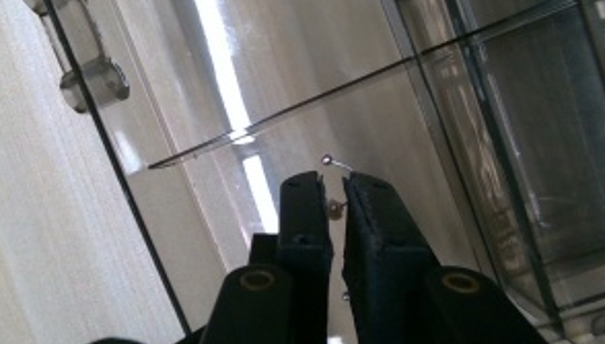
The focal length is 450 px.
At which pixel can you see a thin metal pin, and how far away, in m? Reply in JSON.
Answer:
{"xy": [328, 159], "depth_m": 0.147}

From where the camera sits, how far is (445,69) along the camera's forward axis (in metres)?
0.144

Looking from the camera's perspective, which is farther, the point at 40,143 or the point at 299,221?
the point at 40,143

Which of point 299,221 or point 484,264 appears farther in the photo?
point 484,264

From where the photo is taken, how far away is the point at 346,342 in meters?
0.149

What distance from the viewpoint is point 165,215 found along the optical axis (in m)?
0.150

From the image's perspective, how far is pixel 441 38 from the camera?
143mm

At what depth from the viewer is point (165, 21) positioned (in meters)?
0.144

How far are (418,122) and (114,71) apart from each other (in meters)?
0.092

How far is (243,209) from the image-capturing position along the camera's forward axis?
149mm

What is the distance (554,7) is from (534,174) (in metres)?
0.052

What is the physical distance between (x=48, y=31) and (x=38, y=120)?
2.9 cm

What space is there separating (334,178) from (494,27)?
69mm

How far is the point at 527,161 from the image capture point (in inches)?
5.75

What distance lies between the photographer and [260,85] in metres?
0.145

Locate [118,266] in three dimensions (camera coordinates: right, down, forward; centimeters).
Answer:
(-6.4, 3.3, 15.2)

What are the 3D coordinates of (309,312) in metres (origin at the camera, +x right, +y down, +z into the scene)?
(0.001, 0.024, 0.076)
